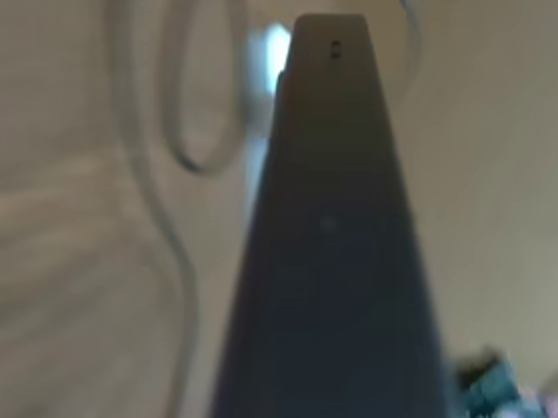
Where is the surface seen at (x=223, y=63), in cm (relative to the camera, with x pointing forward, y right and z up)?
(54.4, -4.6, 12.0)

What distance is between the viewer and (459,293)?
99.6cm

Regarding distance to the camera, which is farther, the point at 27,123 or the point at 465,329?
the point at 465,329

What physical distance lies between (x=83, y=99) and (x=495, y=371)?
0.260m

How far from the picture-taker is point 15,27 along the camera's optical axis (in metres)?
0.294

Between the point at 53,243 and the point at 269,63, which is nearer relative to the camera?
the point at 53,243

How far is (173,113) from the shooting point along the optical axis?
1.524ft

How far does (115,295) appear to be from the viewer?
414 millimetres

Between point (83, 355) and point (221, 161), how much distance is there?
0.233 metres

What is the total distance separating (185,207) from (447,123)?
21.40 inches

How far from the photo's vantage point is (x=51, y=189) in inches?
13.14

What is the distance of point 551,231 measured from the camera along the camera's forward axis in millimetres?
932

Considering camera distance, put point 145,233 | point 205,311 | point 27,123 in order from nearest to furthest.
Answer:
point 27,123
point 145,233
point 205,311

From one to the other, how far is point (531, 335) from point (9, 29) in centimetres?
90.0

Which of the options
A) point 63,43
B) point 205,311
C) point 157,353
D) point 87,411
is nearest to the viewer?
point 63,43

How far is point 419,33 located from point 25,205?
2.365 feet

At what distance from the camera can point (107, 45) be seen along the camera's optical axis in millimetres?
369

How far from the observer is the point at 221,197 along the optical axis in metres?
0.579

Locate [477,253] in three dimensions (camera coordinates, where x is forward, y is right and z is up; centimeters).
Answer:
(97.1, 29.6, -6.7)

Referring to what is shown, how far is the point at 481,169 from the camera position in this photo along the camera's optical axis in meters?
0.936

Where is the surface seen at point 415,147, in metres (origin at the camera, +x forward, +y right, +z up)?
(0.956, 0.199, 0.089)

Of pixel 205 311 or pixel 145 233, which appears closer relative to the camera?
pixel 145 233

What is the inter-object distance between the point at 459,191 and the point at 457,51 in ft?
0.649
